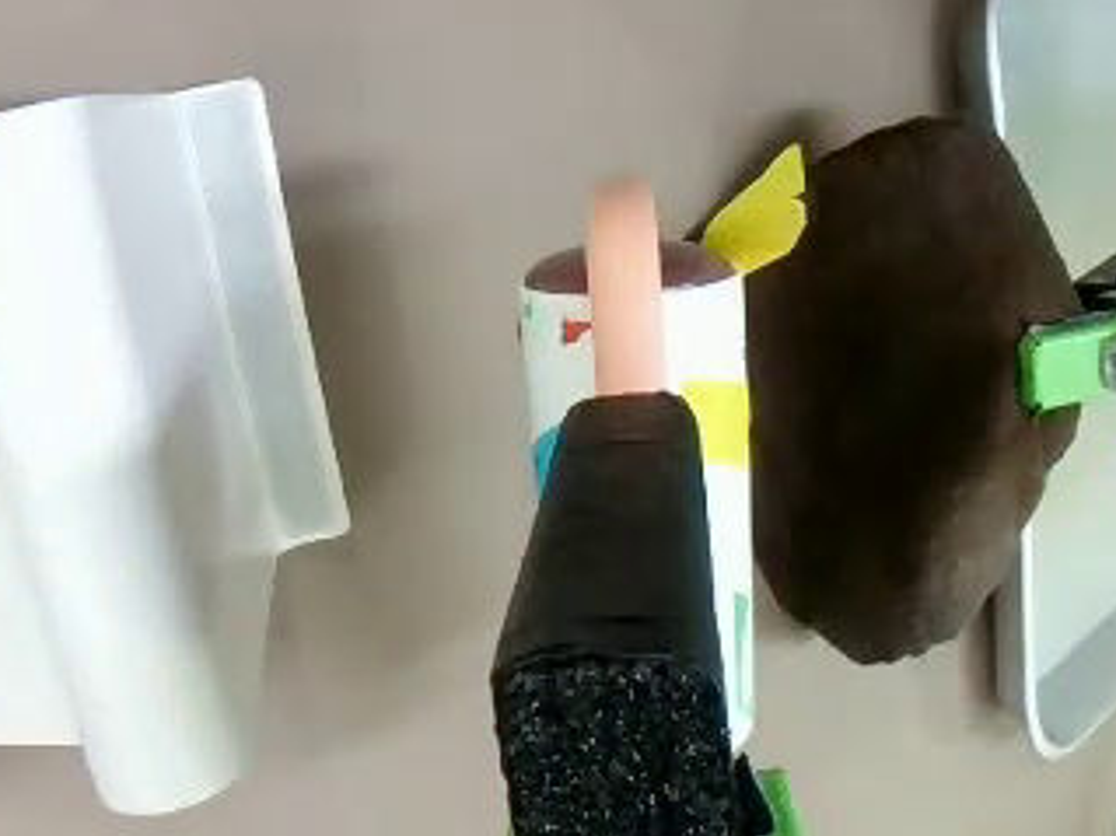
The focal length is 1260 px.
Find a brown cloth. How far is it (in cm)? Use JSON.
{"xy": [904, 463], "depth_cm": 35.8}
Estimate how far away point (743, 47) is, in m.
0.377
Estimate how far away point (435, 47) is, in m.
0.302
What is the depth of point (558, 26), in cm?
32.7
